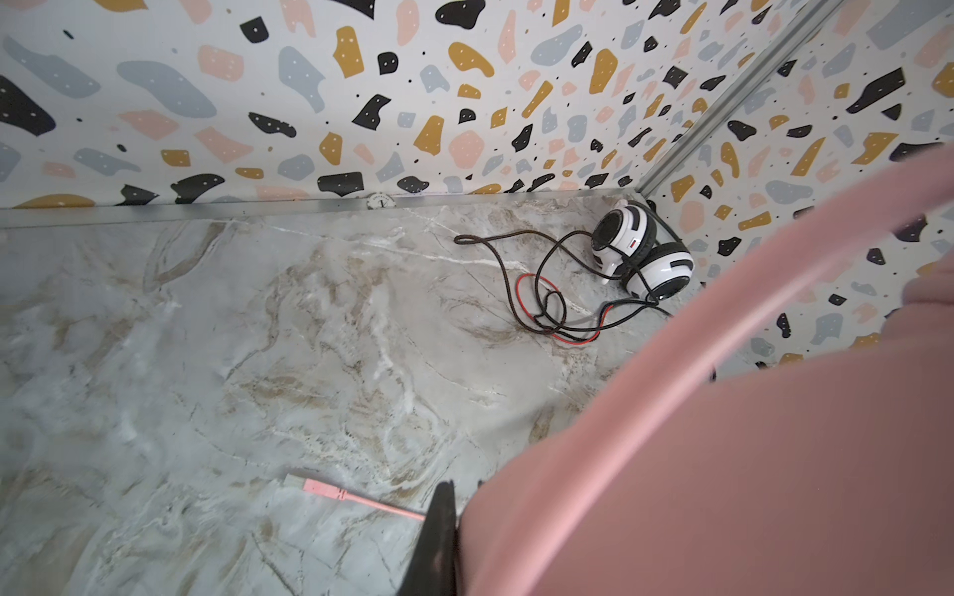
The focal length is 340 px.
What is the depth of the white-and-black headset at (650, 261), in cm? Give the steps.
Real span ~ 15.6 cm
Endpoints: (601, 218), (681, 289)
Span in the image = sqrt((681 - 601)**2 + (289 - 218)**2) = 107 px
Distance = focal length * real span / span in the image = 340 * 15.6 / 107 = 49.6 cm
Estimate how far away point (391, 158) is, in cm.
43.6
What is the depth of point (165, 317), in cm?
29.7
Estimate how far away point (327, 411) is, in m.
0.313
